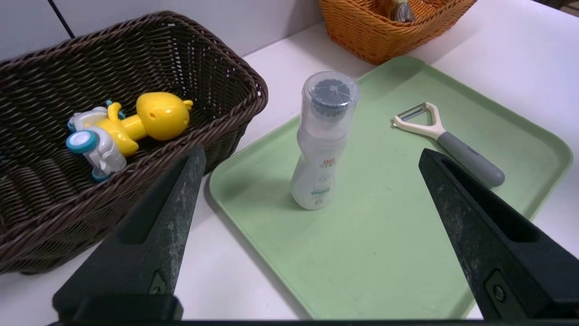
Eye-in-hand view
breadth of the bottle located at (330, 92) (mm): 39
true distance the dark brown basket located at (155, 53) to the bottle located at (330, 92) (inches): 10.0
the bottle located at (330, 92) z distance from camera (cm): 20.0
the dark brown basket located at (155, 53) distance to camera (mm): 348
